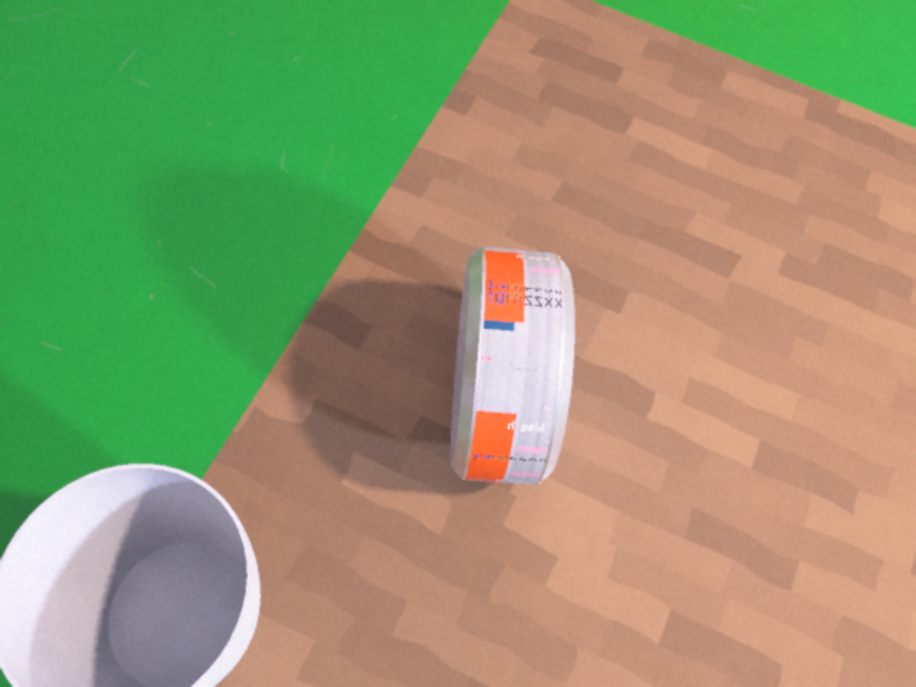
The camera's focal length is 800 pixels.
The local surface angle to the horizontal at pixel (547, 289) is 14 deg.
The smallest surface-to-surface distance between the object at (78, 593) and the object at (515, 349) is 0.072 m.
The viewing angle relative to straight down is 25 deg.
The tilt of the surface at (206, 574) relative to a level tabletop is 0 deg.
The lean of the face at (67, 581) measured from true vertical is 8 deg.
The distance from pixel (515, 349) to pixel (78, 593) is 0.168 m.
